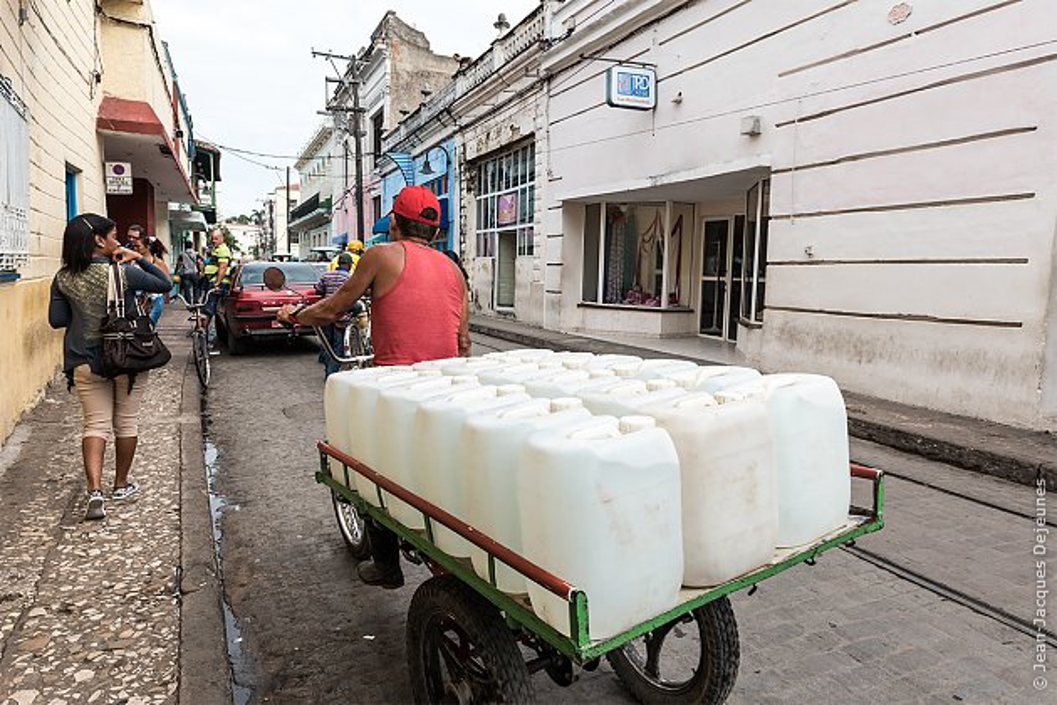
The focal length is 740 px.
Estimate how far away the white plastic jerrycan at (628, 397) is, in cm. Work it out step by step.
Endpoints: (583, 405), (689, 391)
True span: about 34.7 cm
Span in the image = sqrt((689 - 583)^2 + (405 - 391)^2) = 107 px
Distance = focal length * true span / span in the image = 740 * 34.7 / 107 = 240.0 cm
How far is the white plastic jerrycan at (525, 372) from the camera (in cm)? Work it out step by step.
Endpoints: (479, 380), (562, 367)
True span: about 34.1 cm
Span in the image = sqrt((562 - 479)^2 + (380 - 367)^2) = 84 px
Distance = focal length * true span / span in the image = 740 * 34.1 / 84 = 300.4 cm
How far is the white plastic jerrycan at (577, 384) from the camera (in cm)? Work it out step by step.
Endpoints: (524, 387), (619, 379)
True span: about 35.4 cm
Span in the image = sqrt((619 - 524)^2 + (387 - 379)^2) = 95 px
Distance = focal length * true span / span in the image = 740 * 35.4 / 95 = 275.7 cm
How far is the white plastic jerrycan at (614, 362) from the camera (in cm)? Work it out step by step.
Endpoints: (586, 364), (642, 361)
True span: about 24.5 cm
Span in the image = sqrt((642 - 586)^2 + (364 - 361)^2) = 56 px
Distance = focal length * true span / span in the image = 740 * 24.5 / 56 = 323.8 cm
